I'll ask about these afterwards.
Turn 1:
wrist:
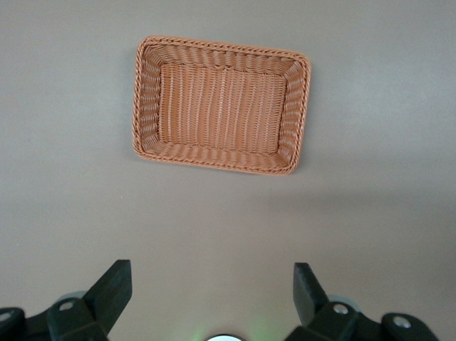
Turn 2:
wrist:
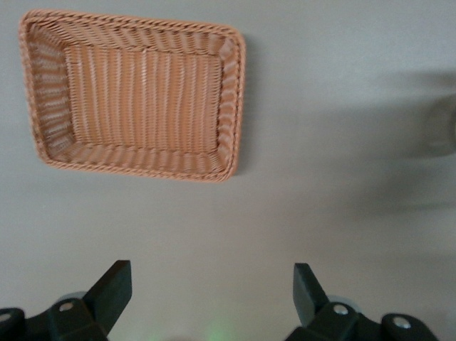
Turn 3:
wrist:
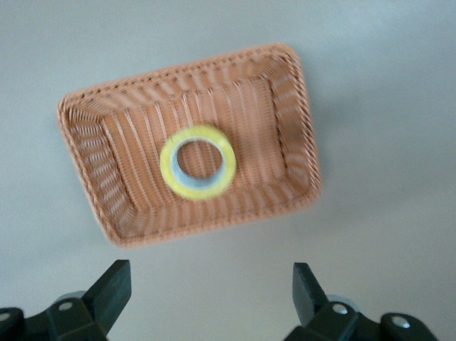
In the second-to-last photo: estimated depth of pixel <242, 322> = 63 centimetres
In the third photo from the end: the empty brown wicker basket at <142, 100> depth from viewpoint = 56 centimetres
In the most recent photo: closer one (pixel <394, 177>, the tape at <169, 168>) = the tape at <169, 168>
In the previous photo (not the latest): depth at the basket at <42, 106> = 46 centimetres
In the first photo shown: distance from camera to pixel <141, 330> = 71 centimetres
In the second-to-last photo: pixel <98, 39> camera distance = 45 centimetres
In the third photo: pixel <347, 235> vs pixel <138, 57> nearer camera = pixel <138, 57>
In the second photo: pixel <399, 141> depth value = 51 centimetres
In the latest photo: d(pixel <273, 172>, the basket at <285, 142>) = 6 centimetres
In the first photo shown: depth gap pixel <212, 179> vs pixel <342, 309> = 53 centimetres
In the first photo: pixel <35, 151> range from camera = 64 centimetres
